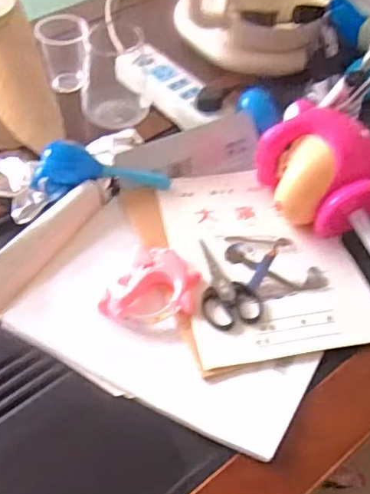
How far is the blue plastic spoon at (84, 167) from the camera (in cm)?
62.4
